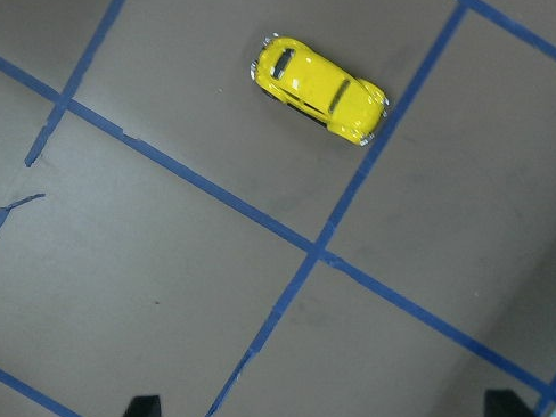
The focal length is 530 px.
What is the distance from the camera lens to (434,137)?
443 mm

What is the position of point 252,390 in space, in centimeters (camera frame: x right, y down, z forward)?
(-2.3, 16.1, 46.7)

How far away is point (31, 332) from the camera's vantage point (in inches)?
18.42

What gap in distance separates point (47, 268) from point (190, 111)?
18.6 centimetres

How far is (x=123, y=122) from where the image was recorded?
17.68 inches

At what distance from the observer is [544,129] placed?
0.439 meters

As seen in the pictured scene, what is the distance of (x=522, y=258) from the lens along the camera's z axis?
44.9cm

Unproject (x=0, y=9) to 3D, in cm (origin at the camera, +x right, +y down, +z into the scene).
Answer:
(-23.1, -16.6, 44.3)

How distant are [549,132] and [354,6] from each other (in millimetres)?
192

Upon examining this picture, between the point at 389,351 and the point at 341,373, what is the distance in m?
0.046

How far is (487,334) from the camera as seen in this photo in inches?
17.96

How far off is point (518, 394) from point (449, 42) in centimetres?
30.8

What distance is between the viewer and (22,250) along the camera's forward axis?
462 mm

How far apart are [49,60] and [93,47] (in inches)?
1.56

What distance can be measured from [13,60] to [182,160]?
0.164 m

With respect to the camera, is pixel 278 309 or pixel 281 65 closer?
pixel 281 65

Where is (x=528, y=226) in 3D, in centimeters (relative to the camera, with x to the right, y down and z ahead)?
(21.1, 1.5, 44.7)

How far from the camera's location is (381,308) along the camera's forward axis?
17.99 inches

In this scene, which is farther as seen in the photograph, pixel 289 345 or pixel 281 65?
pixel 289 345

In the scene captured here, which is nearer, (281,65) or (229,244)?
(281,65)

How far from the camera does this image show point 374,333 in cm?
45.9
